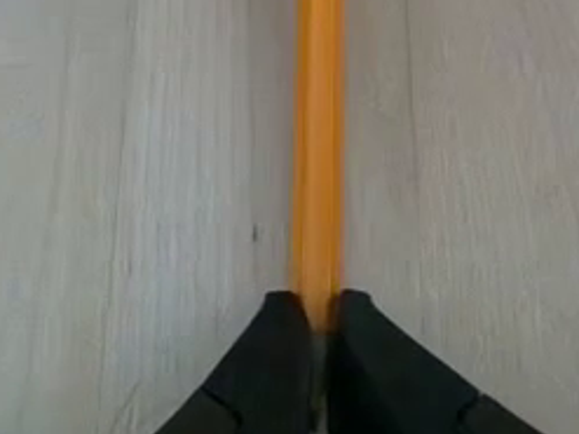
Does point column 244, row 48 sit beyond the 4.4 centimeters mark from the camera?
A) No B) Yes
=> B
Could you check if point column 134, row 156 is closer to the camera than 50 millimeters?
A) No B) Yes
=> A
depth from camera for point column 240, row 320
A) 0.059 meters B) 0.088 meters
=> B
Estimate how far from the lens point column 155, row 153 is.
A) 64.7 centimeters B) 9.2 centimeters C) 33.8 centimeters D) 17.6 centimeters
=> B
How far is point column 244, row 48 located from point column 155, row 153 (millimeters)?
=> 19 millimeters.
